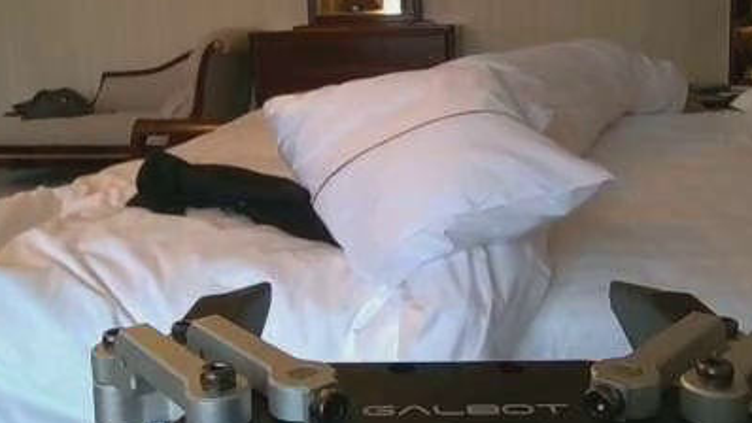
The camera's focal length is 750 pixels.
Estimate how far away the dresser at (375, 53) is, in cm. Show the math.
Actual size ≈ 110.6 cm
Opposite edges: (253, 69), (456, 43)
Size in the image = √((456 − 253)² + (69 − 43)²) = 205 px
Depth = focal length × actual size ÷ size in the image = 750 × 110.6 ÷ 205 = 404.6 cm
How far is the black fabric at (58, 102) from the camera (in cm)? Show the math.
Actual size ≈ 45.5 cm
Opposite edges: (11, 106), (87, 100)
Size in the image = √((87 − 11)² + (106 − 100)²) = 76 px
Depth = focal length × actual size ÷ size in the image = 750 × 45.5 ÷ 76 = 449.0 cm
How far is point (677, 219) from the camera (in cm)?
122.5
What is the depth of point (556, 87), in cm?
168.8
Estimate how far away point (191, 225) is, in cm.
107.1
